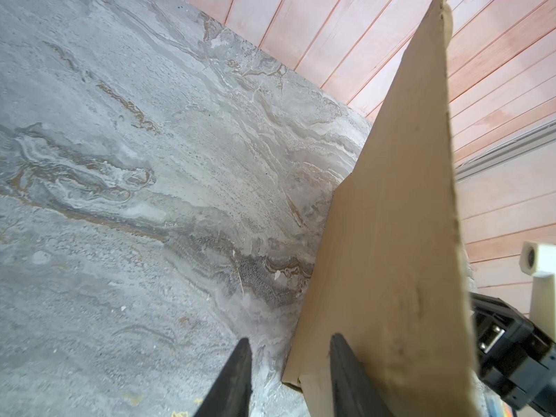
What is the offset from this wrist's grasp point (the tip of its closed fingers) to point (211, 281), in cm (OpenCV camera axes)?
(-7.5, 2.0, 16.1)

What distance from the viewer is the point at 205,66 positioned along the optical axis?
1.146ft

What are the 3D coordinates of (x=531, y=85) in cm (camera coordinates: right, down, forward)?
(55.5, -25.2, 48.9)

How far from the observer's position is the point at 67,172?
0.730 feet

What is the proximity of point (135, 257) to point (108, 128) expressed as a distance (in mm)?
130

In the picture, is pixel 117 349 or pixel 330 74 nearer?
pixel 117 349

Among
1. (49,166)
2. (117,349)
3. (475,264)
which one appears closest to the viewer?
(117,349)

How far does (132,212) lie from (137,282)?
6.4 centimetres

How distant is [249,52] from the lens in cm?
41.1

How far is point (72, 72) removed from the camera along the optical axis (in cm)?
25.4

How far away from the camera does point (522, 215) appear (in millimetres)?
592

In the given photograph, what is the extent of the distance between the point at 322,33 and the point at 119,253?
0.440 metres

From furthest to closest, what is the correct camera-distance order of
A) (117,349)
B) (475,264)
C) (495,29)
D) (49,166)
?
1. (475,264)
2. (495,29)
3. (49,166)
4. (117,349)

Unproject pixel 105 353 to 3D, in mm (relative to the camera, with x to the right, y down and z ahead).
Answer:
(-138, 110, 193)

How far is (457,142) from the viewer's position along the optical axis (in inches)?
25.19

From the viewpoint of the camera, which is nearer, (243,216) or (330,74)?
(243,216)

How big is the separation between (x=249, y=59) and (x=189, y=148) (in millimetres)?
209

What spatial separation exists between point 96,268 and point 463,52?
2.130 ft

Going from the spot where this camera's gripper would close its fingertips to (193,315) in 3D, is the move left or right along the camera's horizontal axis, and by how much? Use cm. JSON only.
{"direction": "left", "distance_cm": 8.7}

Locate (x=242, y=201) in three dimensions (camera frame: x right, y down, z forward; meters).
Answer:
(-0.046, -0.007, 0.305)

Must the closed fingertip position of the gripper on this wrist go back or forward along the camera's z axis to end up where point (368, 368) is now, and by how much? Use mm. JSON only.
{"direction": "back", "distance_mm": 19}

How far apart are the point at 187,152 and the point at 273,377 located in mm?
260

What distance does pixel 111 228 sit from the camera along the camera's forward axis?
22.5cm

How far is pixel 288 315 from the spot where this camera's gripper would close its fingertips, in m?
0.205

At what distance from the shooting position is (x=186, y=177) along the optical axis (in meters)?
0.278

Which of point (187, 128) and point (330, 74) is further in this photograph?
point (330, 74)

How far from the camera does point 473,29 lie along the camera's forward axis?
40.4 centimetres
